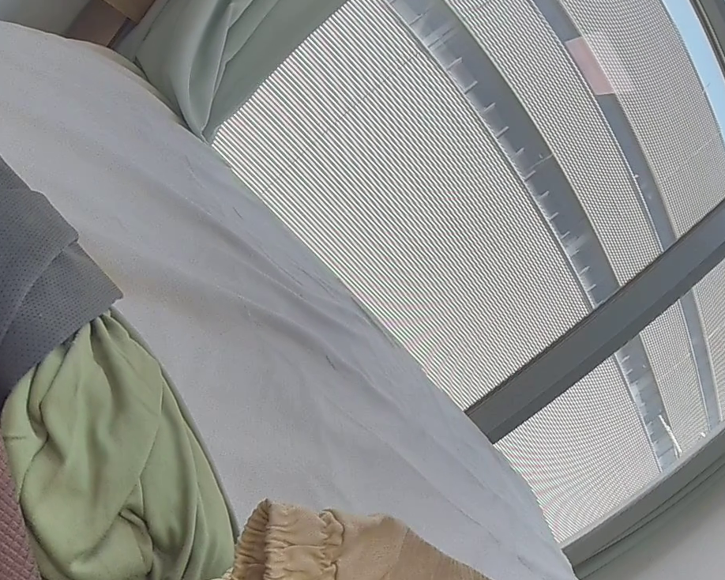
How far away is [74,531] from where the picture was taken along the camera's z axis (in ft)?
0.30

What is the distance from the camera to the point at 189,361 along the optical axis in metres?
0.25

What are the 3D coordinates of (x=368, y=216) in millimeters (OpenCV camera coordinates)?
(17, -208, 1171)

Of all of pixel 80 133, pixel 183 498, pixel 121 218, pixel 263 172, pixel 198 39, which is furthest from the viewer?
pixel 263 172

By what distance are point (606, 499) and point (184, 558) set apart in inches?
84.42

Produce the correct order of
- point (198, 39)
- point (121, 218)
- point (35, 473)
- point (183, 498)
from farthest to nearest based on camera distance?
point (198, 39) > point (121, 218) > point (183, 498) > point (35, 473)

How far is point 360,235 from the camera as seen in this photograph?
118.8 cm

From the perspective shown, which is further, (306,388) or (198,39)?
(198,39)

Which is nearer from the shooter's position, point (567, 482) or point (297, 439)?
point (297, 439)

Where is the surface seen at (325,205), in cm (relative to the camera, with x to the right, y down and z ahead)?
(-9.9, -23.2, 113.9)

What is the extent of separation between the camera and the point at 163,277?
286mm

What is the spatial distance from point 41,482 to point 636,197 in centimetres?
164.8

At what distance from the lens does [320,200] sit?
44.60 inches

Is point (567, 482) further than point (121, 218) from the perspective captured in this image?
Yes

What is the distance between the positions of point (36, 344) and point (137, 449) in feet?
0.17

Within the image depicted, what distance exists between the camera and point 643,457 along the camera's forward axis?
62.29 inches

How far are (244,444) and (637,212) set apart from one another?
61.40 inches

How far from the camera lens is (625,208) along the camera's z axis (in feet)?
4.30

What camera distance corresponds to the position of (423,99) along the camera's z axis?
42.92 inches

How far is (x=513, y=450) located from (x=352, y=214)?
1064mm

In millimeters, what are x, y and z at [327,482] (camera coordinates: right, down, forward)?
(-26, 142, 281)

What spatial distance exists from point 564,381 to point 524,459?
0.39m

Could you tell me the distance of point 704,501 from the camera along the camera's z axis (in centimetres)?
146.8
